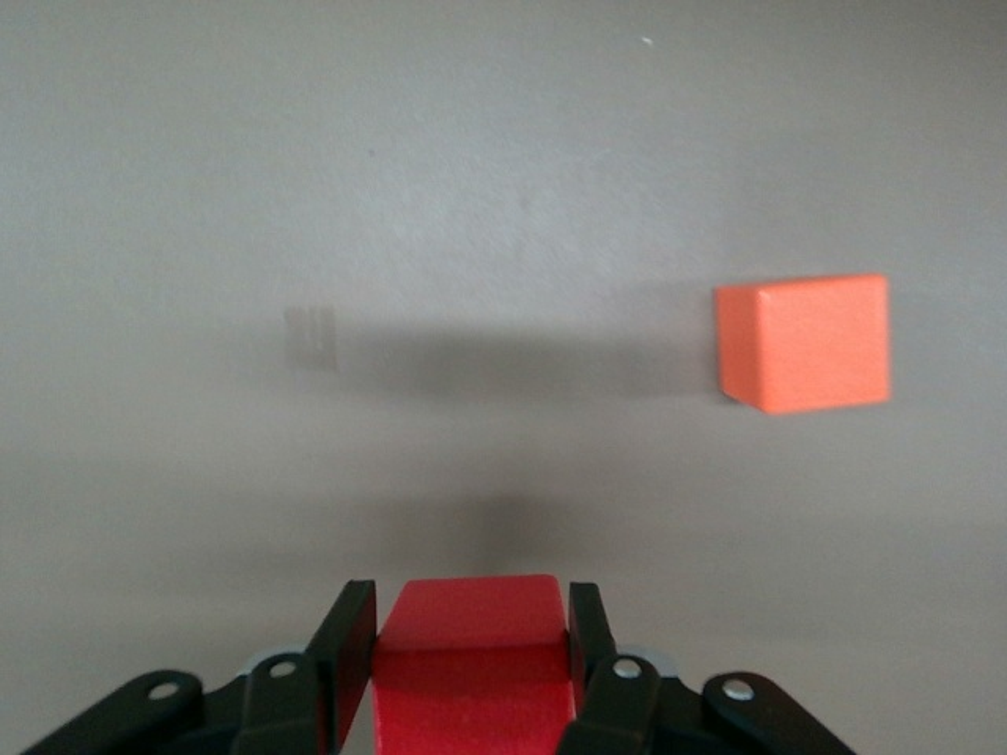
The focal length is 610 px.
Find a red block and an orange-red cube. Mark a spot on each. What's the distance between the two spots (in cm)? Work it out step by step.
Red block: at (469, 677), depth: about 14.6 cm
Orange-red cube: at (803, 342), depth: about 23.1 cm
Gap across the image: about 14.9 cm
Depth gap = 23.1 - 14.6 = 8.5 cm
Straight-line distance = sqrt(gap across the image^2 + depth gap^2) = sqrt(14.9^2 + 8.5^2) = 17.2 cm
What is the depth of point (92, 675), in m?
0.301
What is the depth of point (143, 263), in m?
0.270
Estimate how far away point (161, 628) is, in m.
0.298
